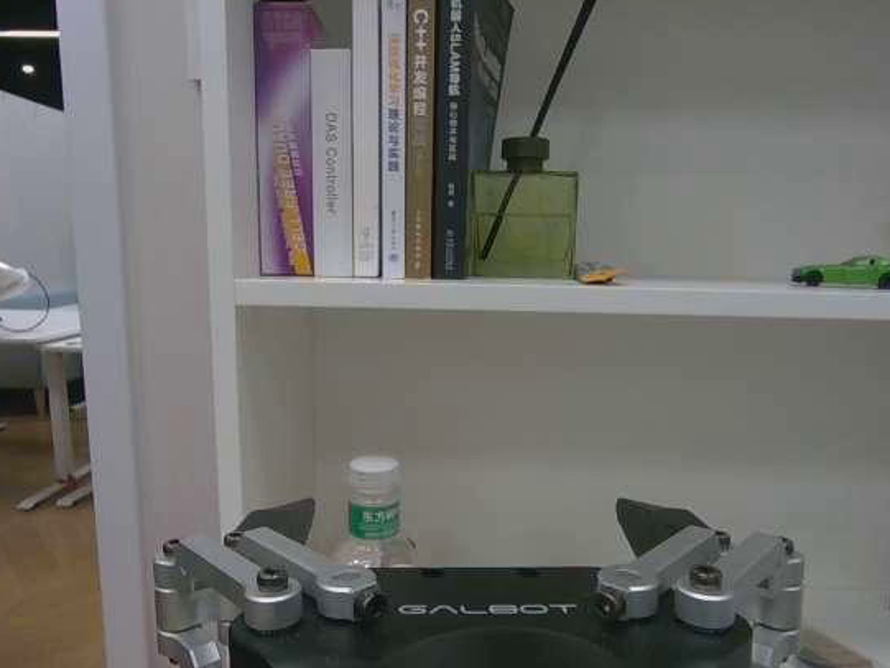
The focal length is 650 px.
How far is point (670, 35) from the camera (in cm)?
63.6
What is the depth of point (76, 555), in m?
2.344
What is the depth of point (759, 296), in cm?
44.3
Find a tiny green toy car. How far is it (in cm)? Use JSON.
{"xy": [867, 270], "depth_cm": 49.1}
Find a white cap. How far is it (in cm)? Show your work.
Location: (374, 473)
Edge pixels: (349, 476), (398, 476)
Apparent size = 398 - 349 = 49 px
Real size ~ 3.8 cm
Distance = focal length * real size / apparent size = 650 * 3.8 / 49 = 50.4 cm
